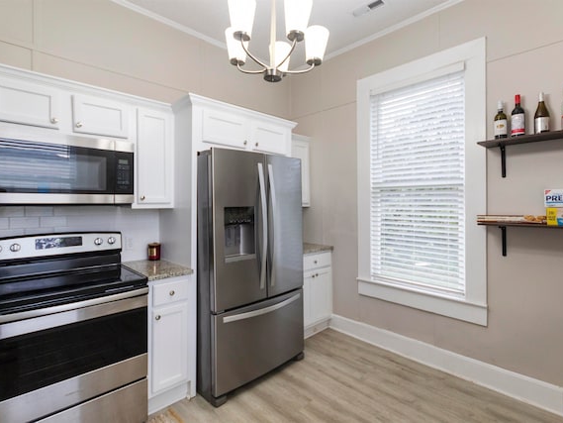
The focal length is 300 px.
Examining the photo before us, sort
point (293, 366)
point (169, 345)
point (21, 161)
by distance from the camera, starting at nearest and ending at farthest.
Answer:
point (21, 161) → point (169, 345) → point (293, 366)

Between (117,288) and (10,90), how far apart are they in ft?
4.28

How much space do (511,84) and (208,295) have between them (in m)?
2.68

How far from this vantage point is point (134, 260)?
101 inches

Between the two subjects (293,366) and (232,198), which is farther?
(293,366)

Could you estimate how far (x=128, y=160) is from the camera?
2.13 metres

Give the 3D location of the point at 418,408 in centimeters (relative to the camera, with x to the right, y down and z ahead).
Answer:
(94, 136, 204)

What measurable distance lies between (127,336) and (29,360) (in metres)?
0.46

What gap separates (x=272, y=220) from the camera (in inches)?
95.2

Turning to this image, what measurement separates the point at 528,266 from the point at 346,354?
165cm

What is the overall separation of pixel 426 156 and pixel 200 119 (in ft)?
6.33

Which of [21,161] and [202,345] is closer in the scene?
[21,161]

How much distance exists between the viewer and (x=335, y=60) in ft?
10.9

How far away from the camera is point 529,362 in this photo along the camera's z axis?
81.9 inches

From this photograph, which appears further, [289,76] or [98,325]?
[289,76]

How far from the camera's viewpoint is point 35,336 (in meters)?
1.59

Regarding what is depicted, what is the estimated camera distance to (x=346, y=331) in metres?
3.22

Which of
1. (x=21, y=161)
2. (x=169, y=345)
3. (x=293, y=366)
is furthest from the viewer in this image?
(x=293, y=366)

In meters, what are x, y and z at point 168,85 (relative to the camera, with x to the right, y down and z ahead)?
(-1.03, -1.16, 2.80)

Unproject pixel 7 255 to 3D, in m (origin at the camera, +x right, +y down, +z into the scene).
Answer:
(-1.65, 0.26, 1.87)

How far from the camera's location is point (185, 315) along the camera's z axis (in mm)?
2211

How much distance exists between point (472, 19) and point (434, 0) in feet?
1.13

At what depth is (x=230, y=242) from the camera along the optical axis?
232 cm
